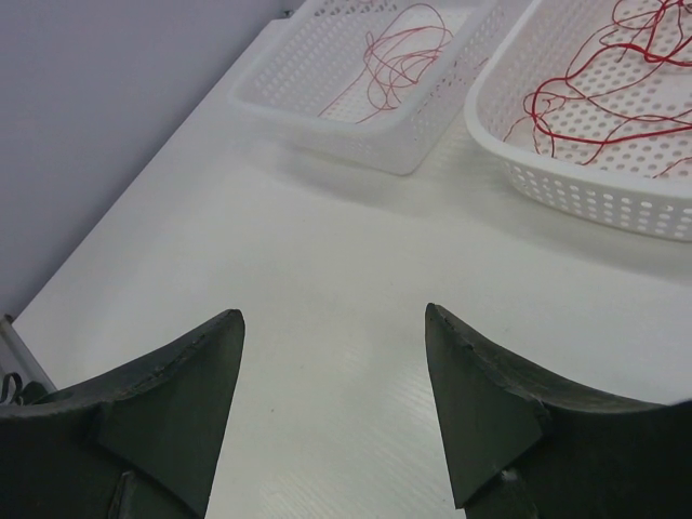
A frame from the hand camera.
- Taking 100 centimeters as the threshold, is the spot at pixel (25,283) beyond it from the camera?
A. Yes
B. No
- B
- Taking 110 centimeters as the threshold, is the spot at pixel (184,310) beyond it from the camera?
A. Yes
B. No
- B
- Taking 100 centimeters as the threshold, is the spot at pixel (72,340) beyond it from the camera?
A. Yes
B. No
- B
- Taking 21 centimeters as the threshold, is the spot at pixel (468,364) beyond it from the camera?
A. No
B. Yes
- A
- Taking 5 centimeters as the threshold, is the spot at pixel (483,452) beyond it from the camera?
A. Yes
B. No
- A
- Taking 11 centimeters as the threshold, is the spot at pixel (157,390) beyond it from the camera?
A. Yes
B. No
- B
